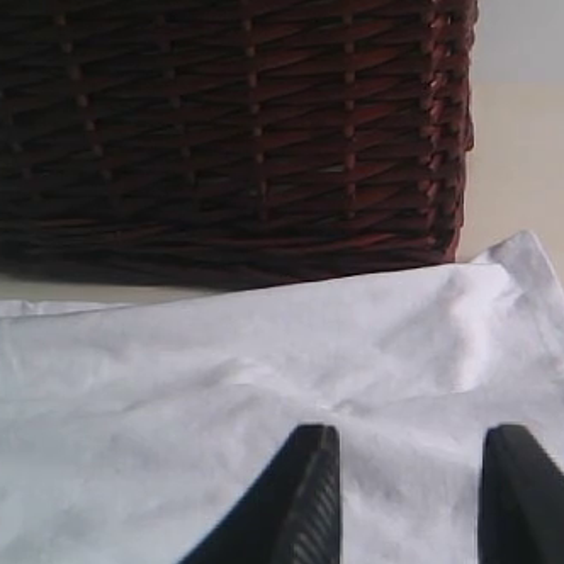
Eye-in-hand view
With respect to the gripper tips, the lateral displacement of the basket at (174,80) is 0.10 metres left.
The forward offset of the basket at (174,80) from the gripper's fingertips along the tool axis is 0.29 metres.
